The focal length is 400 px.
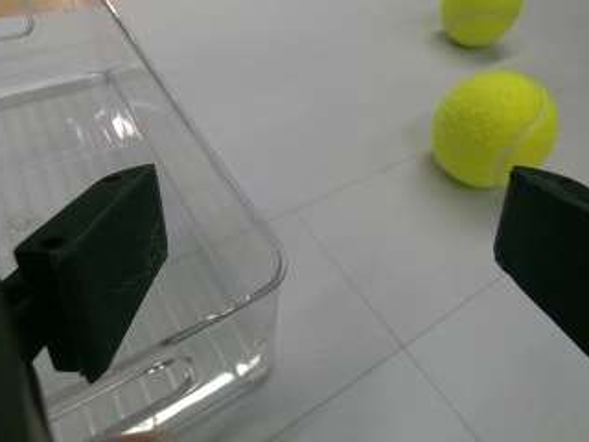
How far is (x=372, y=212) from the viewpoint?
0.737 ft

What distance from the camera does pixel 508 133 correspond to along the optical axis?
0.200 metres

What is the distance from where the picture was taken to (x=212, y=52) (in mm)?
324

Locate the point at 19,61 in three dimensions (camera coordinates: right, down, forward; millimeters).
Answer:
(-203, -118, 299)

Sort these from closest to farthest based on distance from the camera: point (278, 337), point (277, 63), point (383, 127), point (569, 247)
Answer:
point (569, 247), point (278, 337), point (383, 127), point (277, 63)

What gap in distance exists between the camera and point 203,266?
0.640 feet

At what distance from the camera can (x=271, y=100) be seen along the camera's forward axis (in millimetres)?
287

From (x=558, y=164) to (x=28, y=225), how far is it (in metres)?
0.321

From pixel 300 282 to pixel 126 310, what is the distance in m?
0.117

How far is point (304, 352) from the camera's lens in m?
0.171

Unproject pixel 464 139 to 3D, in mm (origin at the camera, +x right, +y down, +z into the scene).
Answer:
(92, -44, 211)

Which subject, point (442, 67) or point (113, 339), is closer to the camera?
point (113, 339)

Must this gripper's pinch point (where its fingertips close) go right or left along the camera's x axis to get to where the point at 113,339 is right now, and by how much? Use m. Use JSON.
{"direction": "left", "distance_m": 0.043}

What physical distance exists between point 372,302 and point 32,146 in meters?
0.217

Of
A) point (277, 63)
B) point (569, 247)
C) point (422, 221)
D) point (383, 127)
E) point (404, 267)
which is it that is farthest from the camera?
point (277, 63)

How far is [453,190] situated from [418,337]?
103 mm

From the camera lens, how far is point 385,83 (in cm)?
31.2

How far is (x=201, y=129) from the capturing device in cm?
26.0

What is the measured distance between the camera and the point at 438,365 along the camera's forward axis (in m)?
0.171

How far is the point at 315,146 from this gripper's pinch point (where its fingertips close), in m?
0.156

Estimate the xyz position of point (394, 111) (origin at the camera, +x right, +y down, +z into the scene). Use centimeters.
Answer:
(7.3, -8.0, 28.8)

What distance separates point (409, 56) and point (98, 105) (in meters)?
0.251

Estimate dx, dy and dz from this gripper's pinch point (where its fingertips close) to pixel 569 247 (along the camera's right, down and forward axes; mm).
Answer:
(46, 10, -32)

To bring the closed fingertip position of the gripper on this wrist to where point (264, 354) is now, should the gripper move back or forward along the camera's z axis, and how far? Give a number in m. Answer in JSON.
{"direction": "forward", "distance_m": 0.062}

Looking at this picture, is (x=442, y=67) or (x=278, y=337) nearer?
(x=278, y=337)

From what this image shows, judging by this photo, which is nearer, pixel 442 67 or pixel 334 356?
pixel 334 356

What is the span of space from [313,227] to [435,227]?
68 mm
